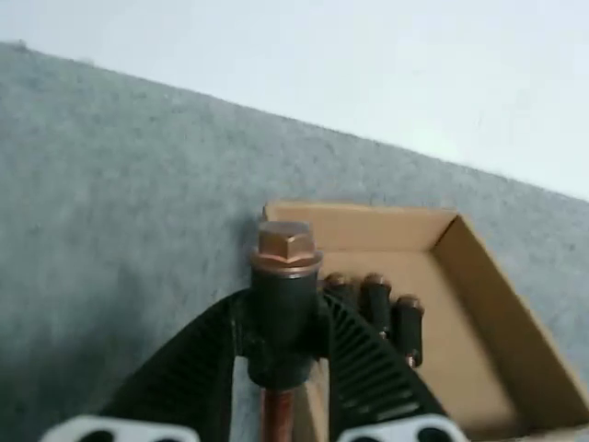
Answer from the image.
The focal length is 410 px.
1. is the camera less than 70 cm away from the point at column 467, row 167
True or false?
True
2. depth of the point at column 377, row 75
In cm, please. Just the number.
41.5
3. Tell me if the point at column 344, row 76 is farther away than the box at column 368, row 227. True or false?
True
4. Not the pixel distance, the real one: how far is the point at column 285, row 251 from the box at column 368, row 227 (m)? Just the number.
0.197
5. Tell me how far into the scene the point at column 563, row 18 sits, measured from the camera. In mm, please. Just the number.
388
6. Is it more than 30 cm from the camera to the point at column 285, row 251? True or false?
False
